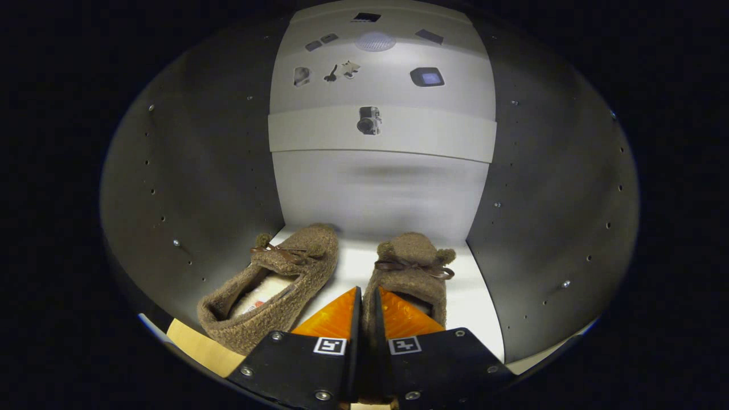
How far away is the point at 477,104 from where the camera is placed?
0.185 meters

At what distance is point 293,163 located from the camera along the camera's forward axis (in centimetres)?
26.4

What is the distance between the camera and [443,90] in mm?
185

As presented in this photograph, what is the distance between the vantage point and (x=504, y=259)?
17.3 centimetres

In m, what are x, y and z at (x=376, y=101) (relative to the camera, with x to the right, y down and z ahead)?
(0.009, -0.170, 0.208)

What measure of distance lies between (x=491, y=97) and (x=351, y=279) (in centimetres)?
35.9

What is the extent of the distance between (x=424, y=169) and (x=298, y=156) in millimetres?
188

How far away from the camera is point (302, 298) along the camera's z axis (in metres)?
0.147

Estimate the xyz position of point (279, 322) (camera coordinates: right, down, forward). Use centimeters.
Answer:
(-7.5, 10.4, 11.5)

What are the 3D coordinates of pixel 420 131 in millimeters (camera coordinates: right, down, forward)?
(68, -124, 221)

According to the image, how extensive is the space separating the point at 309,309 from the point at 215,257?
0.135 metres

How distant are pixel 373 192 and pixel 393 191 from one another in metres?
0.030

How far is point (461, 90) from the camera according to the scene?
180 millimetres

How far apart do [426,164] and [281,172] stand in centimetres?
22.5

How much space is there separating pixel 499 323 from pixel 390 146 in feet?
0.982

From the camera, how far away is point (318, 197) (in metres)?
0.291

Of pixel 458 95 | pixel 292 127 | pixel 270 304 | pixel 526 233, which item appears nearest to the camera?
pixel 270 304

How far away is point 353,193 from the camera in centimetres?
28.0

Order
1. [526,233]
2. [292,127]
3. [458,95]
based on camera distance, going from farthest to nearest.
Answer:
[292,127] > [458,95] > [526,233]

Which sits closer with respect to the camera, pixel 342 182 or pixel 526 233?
pixel 526 233

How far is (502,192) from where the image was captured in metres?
0.193

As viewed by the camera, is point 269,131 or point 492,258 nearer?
point 492,258
